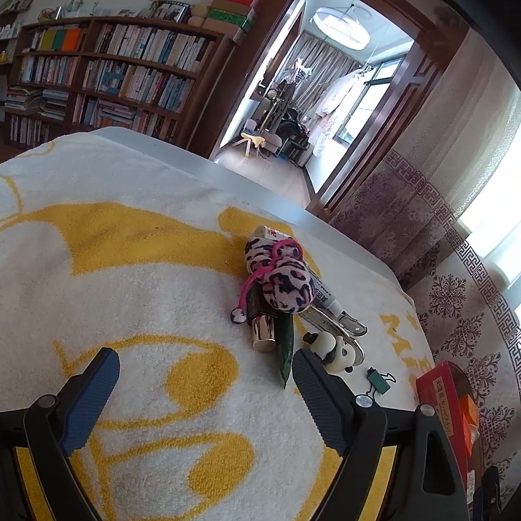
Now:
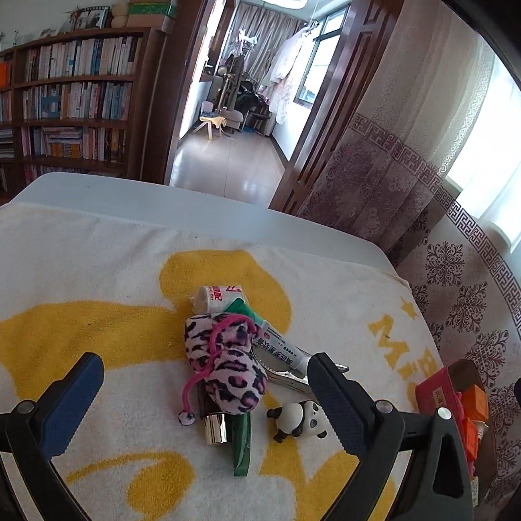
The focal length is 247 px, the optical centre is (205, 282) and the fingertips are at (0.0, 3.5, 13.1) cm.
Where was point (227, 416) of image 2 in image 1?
[277, 320]
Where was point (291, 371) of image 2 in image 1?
[323, 310]
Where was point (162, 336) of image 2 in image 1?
[219, 255]
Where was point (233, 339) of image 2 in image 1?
[290, 254]
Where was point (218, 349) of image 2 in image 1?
[279, 255]
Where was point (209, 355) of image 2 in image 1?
[271, 259]
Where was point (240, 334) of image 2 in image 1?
[295, 253]
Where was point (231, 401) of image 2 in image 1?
[290, 293]
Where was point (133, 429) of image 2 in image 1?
[185, 315]
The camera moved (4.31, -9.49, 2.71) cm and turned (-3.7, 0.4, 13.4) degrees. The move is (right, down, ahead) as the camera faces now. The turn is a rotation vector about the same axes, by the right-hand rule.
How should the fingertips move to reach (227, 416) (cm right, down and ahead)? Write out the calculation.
Match in image 1: (277, 320)
Lens distortion: too large to triangulate
Depth ≈ 16.2 cm
Right of the camera ≈ 1.6 cm
Down from the camera ≈ 9.9 cm
Offset = (right, down, depth) - fingertips = (1.6, 9.9, 16.2) - (0.0, 3.5, 13.1) = (1.6, 6.4, 3.1) cm
Between the fingers? no
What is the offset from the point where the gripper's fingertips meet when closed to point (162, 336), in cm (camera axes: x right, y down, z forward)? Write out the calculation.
Match in image 1: (219, 255)
Lens distortion: small
With the camera's turn undone = (219, 255) rotated by (3.7, -0.4, -13.4) degrees = (209, 237)
Disparity in y = 237 - 336 = -99 px
Pixels from centre = 237 - 282 = -45 px
Depth = (focal length × move down - pixels from centre × move ahead) / disparity = (247 × (-9.49) - (-45) × 2.71) / (-99) = (-2344.03 - (-121.95)) / (-99) = -2222.08 / (-99) = 22.4 cm
Right of the camera = (x - centre x) × depth / focal length = (162 - 205) × 22.4 / 247 = -3.9 cm
Down from the camera = (y - centre y) × depth / focal length = (336 - 282) × 22.4 / 247 = 4.9 cm
Offset = (right, down, depth) - fingertips = (-3.9, 4.9, 22.4) - (0.0, 3.5, 13.1) = (-3.9, 1.4, 9.3) cm
Between the fingers? no
